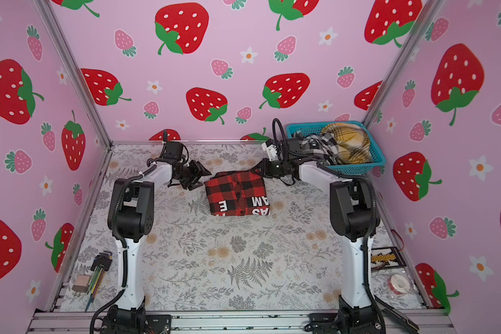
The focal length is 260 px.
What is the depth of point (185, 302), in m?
0.81
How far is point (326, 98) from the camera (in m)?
1.10
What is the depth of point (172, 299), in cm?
81.1
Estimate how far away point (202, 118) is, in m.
1.17
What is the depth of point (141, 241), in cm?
61.5
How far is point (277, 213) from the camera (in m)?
1.00
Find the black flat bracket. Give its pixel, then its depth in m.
(400, 319), 0.758 m
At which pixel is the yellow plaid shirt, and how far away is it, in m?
(354, 143), 1.086 m
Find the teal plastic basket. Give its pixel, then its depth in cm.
(361, 168), 106.4 cm
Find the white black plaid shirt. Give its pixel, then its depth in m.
(323, 145), 1.099 m
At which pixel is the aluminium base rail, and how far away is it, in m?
(194, 330), 0.766 m
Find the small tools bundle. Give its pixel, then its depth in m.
(101, 264), 0.853 m
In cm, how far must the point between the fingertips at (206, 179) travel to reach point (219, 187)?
8.2
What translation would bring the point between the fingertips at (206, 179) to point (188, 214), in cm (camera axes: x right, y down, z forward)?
-6.8, 13.4, -4.6
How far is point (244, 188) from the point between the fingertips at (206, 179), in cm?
15.8
